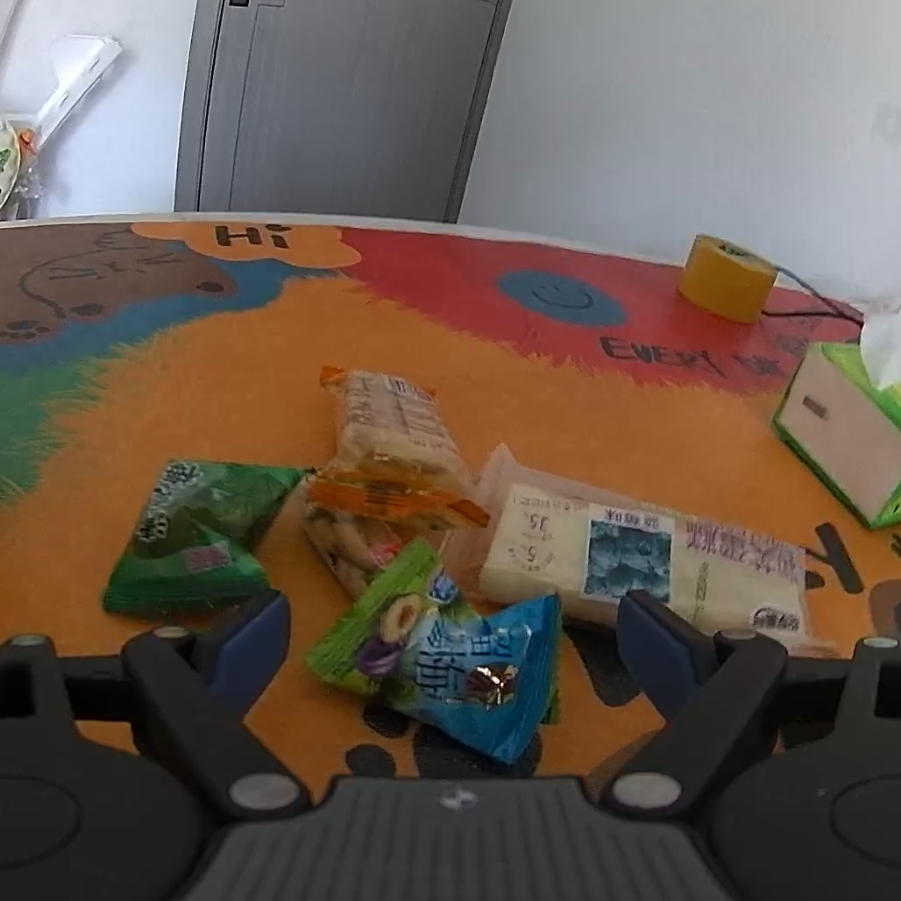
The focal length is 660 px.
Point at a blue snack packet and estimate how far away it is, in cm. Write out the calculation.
Pixel: (416, 649)
Edge pixels: (358, 600), (551, 689)
Span in the image = √((551 - 358)² + (689 - 600)²) = 213 px
Physical span ≈ 5.4 cm
Depth = focal length · physical span / span in the image = 660 · 5.4 / 213 = 16.7 cm
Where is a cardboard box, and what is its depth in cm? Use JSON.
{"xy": [898, 450], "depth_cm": 26.9}
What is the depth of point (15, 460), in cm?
20.1
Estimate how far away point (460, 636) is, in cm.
16.0
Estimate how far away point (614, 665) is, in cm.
19.4
